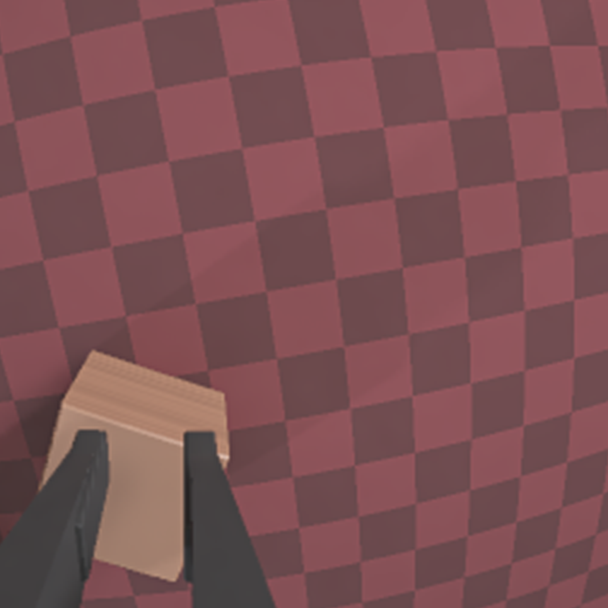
Operator: Tell me: the cube at x=138, y=454 or the point at x=20, y=288, which is nearer the camera?
Robot: cube at x=138, y=454
Operator: Estimate the camera's range to the point at x=264, y=186. Give it in millimetres. Leave out the unit.
Robot: 201
Operator: Give me the depth of the point at x=387, y=556. Give it in millimetres. Leave out the unit.
Robot: 248
Operator: Identify whichever of the point at x=273, y=573 and the point at x=1, y=109 lies farther from the camera.
Robot: point at x=273, y=573
Operator: Taking the point at x=317, y=302 as the closer one, how much farther is the point at x=553, y=512? Give it in millimetres. Leave out the unit.
Robot: 45
